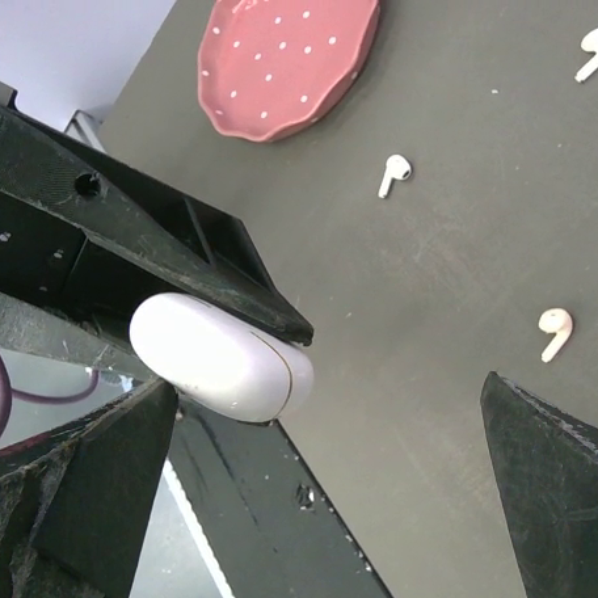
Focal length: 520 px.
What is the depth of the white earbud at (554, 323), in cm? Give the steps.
Real span: about 2.5 cm
Endpoints: (553, 308), (558, 350)
Span in pixels = sqrt((558 - 553)^2 + (350 - 308)^2) = 42 px
Depth = focal length * real span / span in pixels = 520 * 2.5 / 42 = 31.0 cm
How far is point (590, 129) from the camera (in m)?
0.312
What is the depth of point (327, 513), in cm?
37.1
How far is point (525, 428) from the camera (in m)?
0.116
